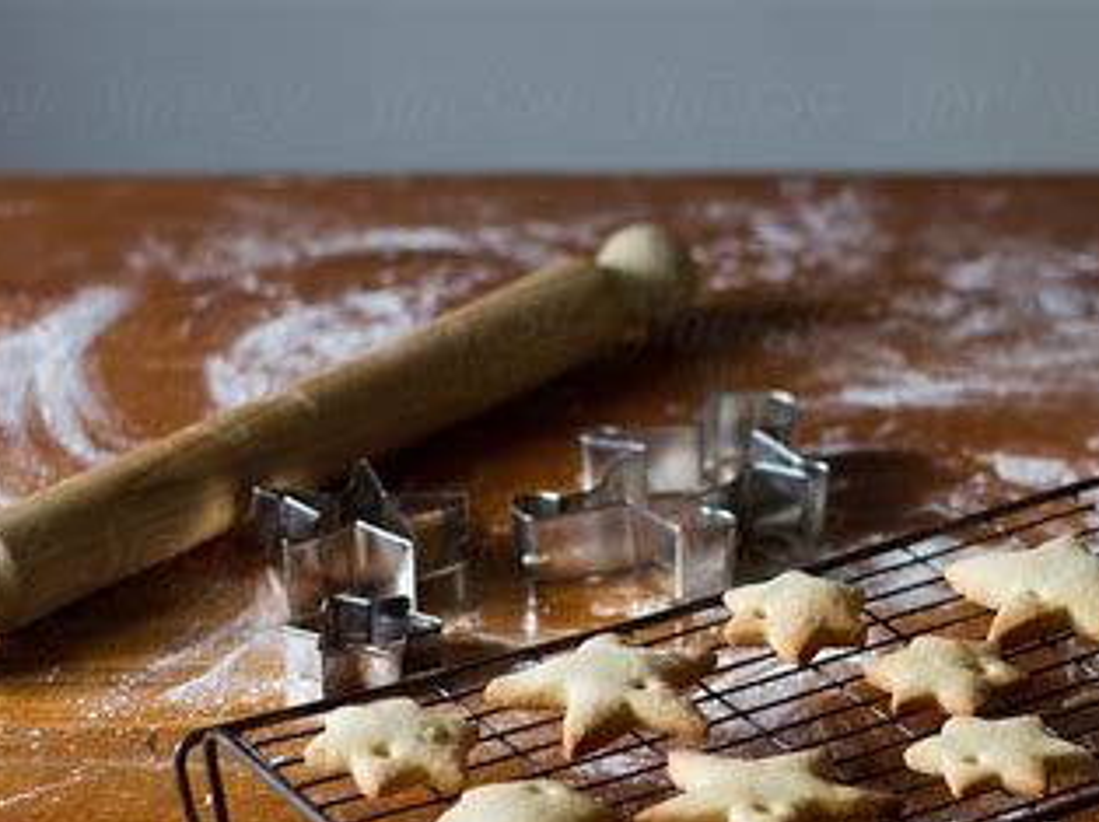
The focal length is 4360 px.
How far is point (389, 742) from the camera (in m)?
1.329
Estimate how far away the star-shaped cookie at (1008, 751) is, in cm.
132.7
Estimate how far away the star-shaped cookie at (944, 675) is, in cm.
137.6
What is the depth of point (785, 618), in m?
1.406
